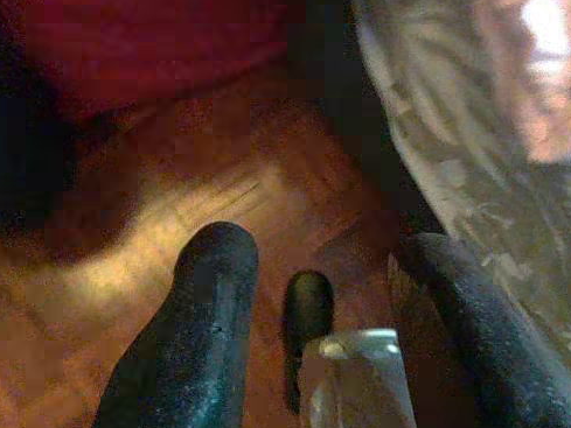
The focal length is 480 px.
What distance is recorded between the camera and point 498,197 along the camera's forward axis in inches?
16.18

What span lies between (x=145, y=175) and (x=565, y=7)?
557 mm

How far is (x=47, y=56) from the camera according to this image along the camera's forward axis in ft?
1.632

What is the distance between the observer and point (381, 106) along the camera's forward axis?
1.572 ft

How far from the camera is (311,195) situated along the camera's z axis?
681 millimetres

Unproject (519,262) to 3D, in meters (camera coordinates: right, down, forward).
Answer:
(0.220, 0.047, 0.439)

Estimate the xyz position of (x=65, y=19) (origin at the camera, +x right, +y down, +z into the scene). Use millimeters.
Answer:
(-212, -188, 459)

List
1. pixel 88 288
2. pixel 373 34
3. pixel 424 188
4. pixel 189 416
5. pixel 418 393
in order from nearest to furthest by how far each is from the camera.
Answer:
pixel 189 416
pixel 418 393
pixel 373 34
pixel 424 188
pixel 88 288

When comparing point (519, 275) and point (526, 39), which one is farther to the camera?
point (519, 275)

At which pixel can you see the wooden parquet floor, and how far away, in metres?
[89,300], 0.661 metres

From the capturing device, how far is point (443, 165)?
44.5 centimetres

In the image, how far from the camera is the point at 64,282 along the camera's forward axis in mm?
662

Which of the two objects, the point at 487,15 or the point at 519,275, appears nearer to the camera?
the point at 487,15

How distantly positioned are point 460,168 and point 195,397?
0.413 metres

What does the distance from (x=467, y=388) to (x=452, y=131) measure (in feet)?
1.212

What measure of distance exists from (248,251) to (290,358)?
592mm

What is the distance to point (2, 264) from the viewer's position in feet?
2.178

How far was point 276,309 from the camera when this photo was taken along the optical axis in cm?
66.5
